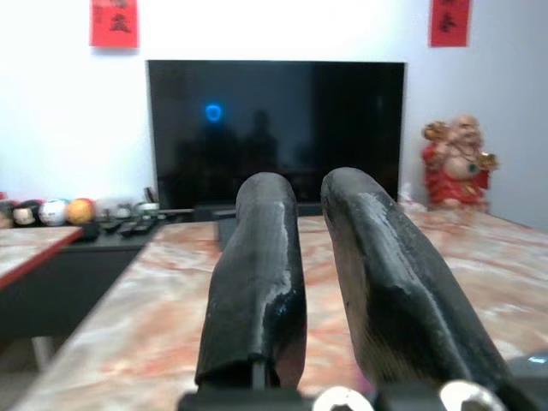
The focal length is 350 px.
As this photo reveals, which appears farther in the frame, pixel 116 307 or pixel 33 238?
pixel 33 238

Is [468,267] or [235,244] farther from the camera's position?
[468,267]

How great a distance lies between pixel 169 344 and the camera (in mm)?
397

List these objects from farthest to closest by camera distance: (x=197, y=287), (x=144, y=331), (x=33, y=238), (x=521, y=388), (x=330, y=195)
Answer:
(x=33, y=238)
(x=197, y=287)
(x=144, y=331)
(x=330, y=195)
(x=521, y=388)

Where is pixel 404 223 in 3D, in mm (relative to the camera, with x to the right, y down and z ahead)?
(28, 5, 72)

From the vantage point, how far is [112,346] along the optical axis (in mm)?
399

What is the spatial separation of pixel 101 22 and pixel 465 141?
5.295 feet

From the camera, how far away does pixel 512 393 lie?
6.2 cm

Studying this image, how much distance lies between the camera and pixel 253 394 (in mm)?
63

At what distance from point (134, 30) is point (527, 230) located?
1.55 metres

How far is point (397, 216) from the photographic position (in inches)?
2.90

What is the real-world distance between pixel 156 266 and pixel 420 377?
61.3 centimetres

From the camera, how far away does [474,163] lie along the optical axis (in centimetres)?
147.8

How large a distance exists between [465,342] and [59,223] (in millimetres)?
1691

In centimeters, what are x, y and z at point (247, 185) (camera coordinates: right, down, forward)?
(-0.7, -0.5, 10.1)

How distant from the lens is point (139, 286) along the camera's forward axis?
55.3 cm

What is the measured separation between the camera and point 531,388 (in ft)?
0.20

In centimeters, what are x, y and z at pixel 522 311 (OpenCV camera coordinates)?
(32.5, 14.2, 44.4)

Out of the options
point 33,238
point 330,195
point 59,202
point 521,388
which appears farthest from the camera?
point 59,202

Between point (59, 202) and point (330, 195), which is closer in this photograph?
point (330, 195)

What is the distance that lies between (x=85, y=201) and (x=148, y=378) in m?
1.35

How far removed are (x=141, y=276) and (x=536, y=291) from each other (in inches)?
24.23

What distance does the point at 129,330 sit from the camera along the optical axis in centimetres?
43.1
